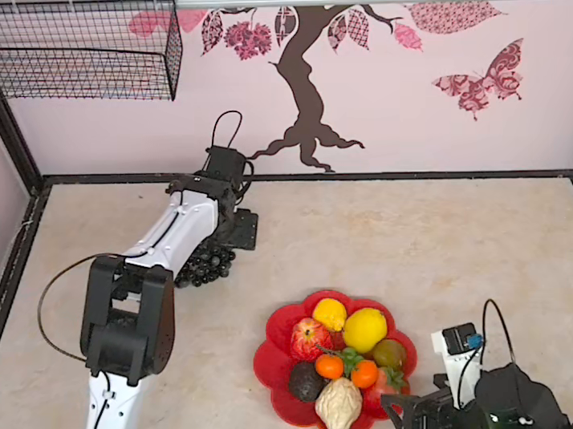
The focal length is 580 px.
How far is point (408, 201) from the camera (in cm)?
119.8
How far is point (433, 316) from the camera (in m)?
1.020
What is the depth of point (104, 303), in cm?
64.6
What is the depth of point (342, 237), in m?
1.136
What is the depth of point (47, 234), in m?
1.147
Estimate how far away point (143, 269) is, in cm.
65.8
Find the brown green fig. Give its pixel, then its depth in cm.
(388, 353), 90.8 cm
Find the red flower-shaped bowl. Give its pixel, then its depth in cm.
(273, 362), 93.7 cm
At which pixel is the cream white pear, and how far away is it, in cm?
(339, 403), 84.9 cm
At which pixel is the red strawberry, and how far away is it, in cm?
(391, 381), 87.4 cm
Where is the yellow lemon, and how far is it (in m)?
(365, 329), 0.932 m
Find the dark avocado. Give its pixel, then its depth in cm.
(305, 379), 86.8 cm
